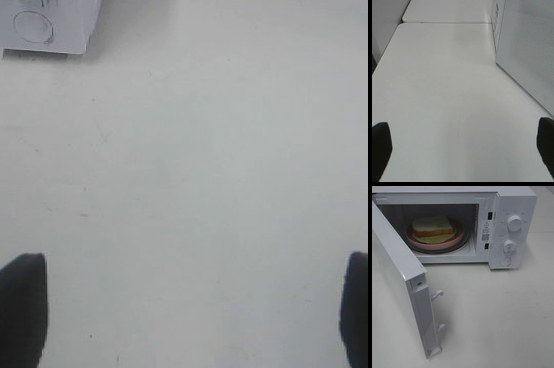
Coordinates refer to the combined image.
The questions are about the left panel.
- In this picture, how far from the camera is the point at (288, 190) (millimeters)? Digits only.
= 437
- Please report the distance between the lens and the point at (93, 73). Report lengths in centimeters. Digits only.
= 51.4
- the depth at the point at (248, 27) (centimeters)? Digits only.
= 57.5
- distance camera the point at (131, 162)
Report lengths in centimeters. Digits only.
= 44.6
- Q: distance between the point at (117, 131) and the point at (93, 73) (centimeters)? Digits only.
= 8.4
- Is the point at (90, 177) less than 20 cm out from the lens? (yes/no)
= no
